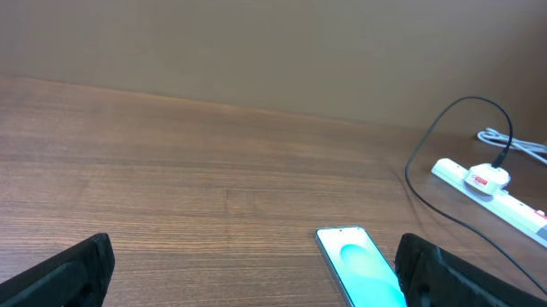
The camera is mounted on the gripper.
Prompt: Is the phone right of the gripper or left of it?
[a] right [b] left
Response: [a]

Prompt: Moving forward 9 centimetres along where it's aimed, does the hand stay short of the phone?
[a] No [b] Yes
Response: [b]

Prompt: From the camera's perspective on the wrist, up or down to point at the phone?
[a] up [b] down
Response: [b]

